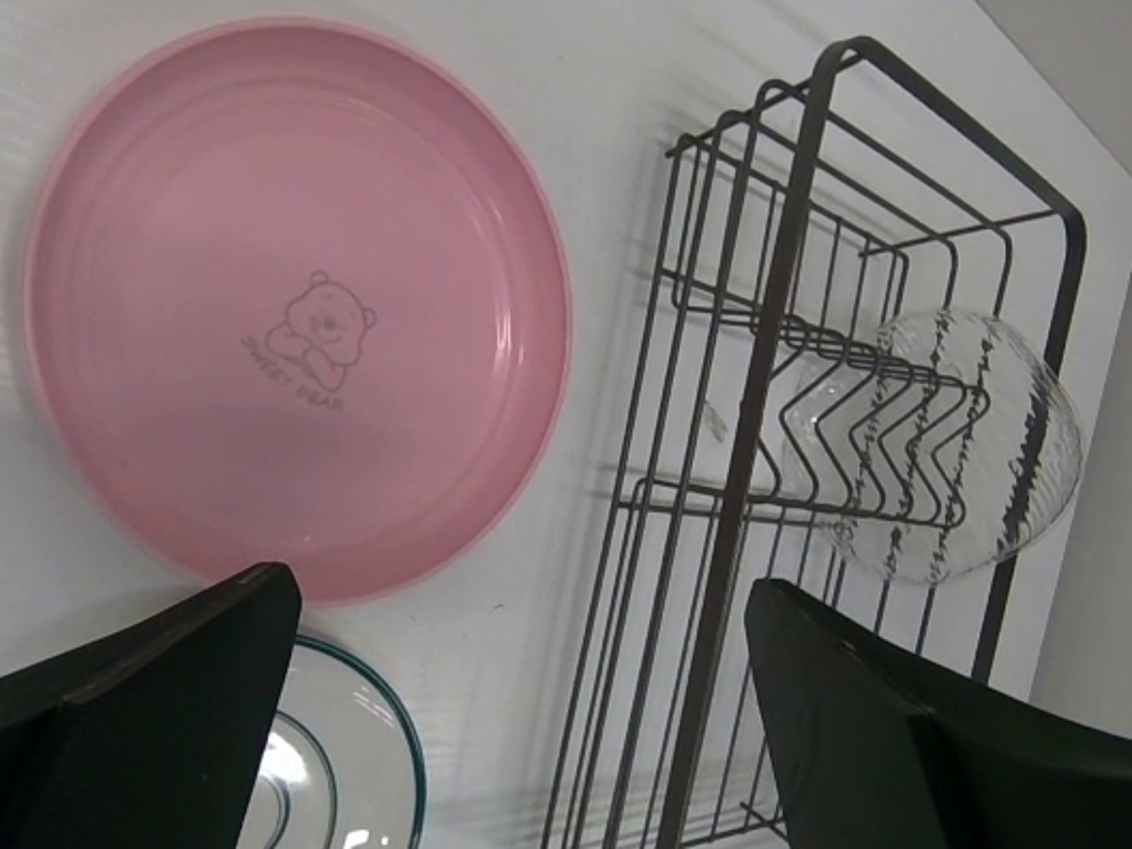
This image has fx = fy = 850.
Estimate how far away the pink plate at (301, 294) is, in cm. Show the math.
Actual span ≈ 19.7 cm
Opposite edges: (28, 253), (565, 362)
Span in the image = √((565 - 28)² + (362 - 253)²) = 548 px
Distance from the camera = focal length × actual span / span in the image = 850 × 19.7 / 548 = 30.6 cm
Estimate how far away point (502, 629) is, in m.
0.392
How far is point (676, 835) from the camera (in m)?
0.315
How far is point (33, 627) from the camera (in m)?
0.270
